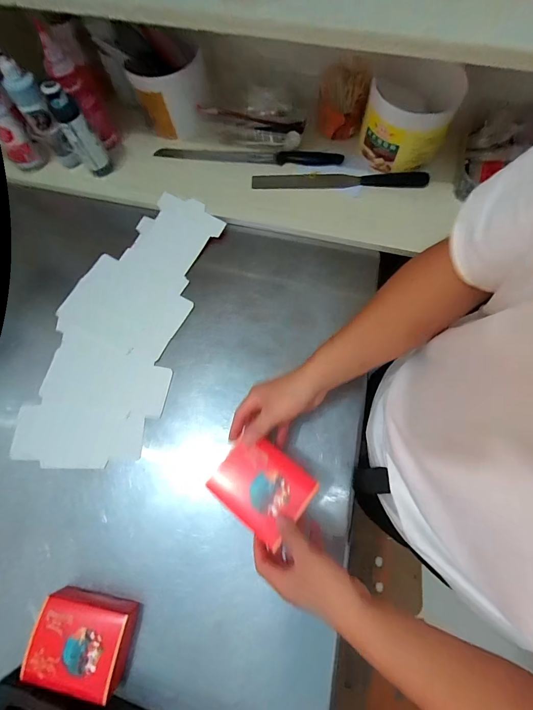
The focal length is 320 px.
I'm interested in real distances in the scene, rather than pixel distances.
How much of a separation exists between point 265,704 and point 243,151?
33.99 inches

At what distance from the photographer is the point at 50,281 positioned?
2.433 ft

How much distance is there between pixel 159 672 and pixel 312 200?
2.492ft

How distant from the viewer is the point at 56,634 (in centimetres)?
39.4

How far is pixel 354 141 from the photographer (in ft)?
2.076

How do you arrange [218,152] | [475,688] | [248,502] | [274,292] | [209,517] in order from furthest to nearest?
[218,152] > [274,292] > [209,517] > [248,502] > [475,688]

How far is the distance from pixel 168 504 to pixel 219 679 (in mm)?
220

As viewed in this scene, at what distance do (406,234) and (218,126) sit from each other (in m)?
0.411

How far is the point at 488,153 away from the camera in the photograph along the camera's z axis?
572 mm

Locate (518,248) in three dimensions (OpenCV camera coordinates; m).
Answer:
(0.194, -0.082, 0.247)

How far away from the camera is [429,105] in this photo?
60.6 centimetres

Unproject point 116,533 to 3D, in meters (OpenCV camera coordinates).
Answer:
(-0.220, 0.261, 0.470)

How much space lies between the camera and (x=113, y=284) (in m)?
0.567

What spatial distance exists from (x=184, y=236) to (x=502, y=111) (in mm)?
555

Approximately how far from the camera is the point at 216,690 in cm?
40.6

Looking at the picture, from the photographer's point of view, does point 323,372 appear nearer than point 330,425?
Yes

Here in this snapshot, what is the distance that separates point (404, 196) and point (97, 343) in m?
0.616

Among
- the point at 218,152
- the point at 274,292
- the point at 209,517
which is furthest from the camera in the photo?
the point at 218,152

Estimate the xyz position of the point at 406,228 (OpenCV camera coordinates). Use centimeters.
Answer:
(26.8, -24.4, 61.8)

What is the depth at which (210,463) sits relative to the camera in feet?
1.623

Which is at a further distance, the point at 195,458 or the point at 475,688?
the point at 195,458

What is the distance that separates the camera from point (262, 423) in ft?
1.235

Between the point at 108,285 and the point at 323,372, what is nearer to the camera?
the point at 323,372
